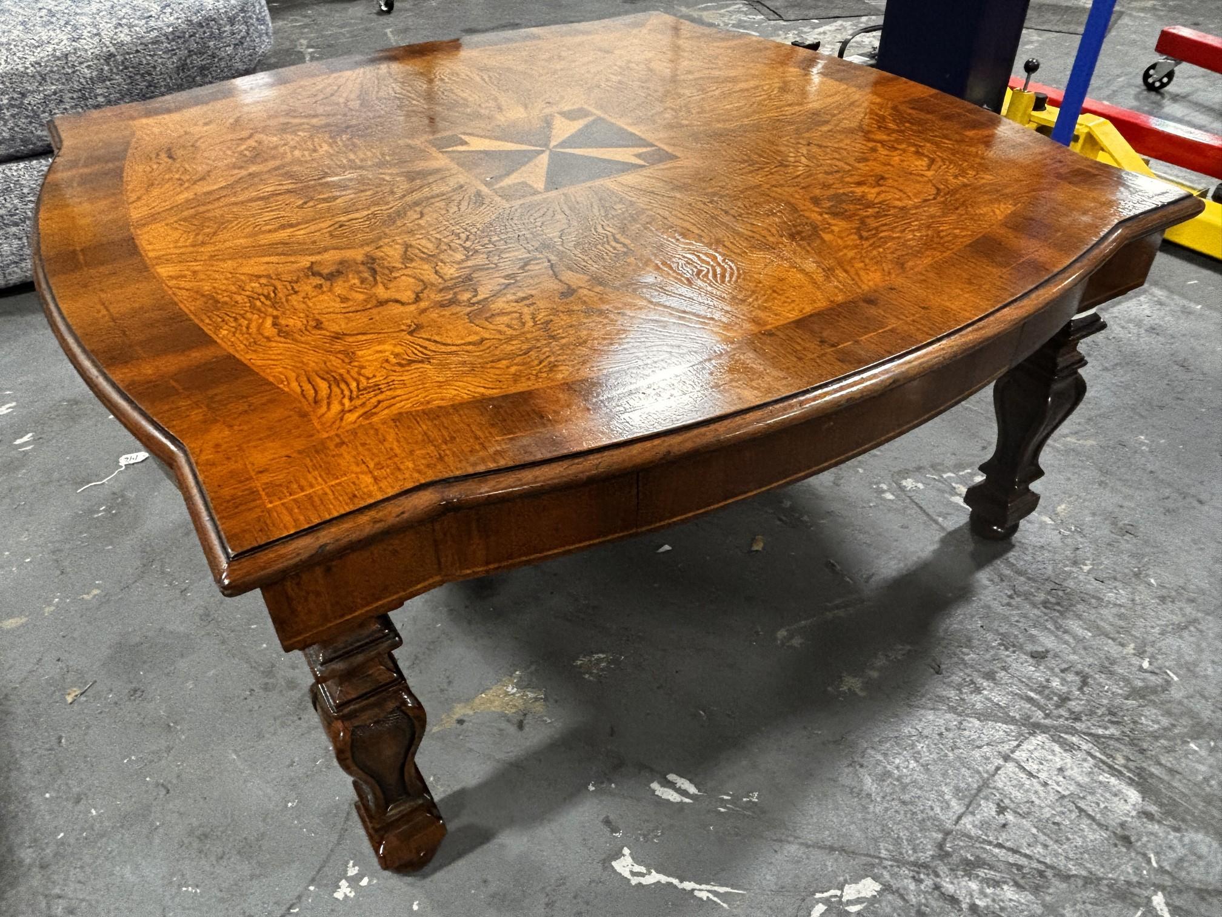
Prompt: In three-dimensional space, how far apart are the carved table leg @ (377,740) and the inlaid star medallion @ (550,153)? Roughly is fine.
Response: Roughly 0.9 m in a straight line.

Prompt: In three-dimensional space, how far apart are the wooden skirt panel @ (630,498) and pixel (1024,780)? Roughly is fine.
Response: Roughly 0.7 m in a straight line.

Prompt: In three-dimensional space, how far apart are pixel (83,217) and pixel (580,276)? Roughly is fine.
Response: Roughly 0.7 m in a straight line.

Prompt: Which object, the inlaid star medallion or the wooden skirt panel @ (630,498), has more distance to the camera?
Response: My answer is the inlaid star medallion.

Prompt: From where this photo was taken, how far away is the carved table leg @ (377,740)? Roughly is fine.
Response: About 1.4 m from the camera.

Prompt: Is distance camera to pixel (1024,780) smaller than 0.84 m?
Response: no

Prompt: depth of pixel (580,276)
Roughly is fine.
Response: Depth: 1.5 m.

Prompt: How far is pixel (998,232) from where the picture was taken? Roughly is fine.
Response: That's 1.5 m.

